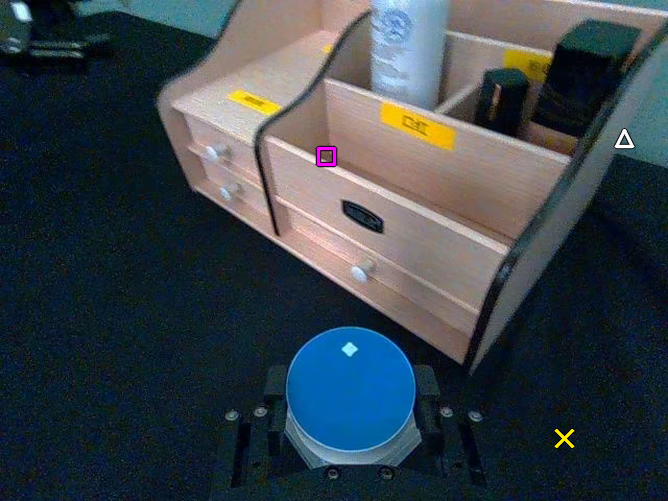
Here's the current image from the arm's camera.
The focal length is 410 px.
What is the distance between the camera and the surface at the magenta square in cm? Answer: Roughly 30.9 cm
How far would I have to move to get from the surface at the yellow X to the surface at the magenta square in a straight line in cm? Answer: Roughly 23.0 cm
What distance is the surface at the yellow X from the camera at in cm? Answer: Roughly 20.6 cm
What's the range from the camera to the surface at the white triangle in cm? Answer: Roughly 36.6 cm
